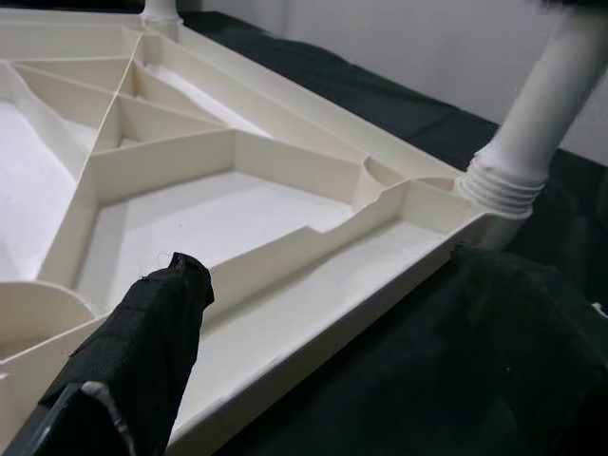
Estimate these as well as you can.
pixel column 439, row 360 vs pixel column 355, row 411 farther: pixel column 439, row 360
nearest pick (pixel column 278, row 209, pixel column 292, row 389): pixel column 292, row 389
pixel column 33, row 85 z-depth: 0.294 meters
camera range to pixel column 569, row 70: 0.228 meters
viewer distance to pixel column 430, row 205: 0.272 meters
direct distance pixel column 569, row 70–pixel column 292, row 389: 0.236 meters
